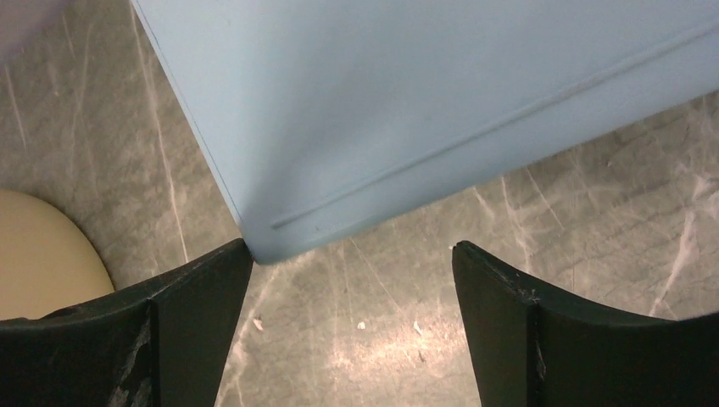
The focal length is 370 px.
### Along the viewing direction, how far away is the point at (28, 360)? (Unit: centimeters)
5.2 centimeters

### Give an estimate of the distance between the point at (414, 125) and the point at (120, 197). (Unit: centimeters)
25.5 centimeters

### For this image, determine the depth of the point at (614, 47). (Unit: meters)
0.097 meters

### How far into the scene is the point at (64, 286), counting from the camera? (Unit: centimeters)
25.7 centimeters

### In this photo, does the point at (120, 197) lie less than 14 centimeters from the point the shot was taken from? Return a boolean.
False

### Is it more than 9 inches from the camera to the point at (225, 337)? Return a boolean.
False

